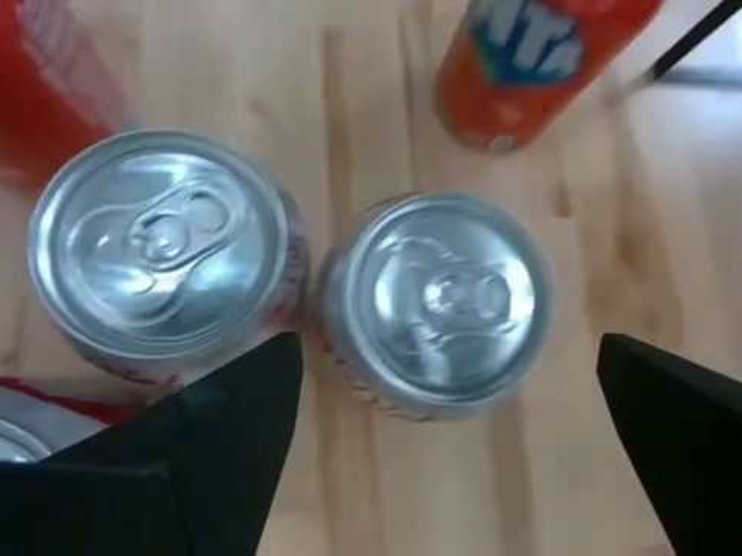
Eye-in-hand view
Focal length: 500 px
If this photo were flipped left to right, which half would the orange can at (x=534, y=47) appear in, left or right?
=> left
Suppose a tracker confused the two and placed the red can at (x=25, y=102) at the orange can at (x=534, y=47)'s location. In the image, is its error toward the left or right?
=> right
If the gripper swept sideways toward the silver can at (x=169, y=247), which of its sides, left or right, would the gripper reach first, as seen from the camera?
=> right
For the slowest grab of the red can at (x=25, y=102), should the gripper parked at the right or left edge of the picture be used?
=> right
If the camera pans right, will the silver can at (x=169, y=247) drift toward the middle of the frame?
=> no
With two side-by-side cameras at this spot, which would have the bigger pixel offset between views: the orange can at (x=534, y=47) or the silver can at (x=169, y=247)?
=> the silver can
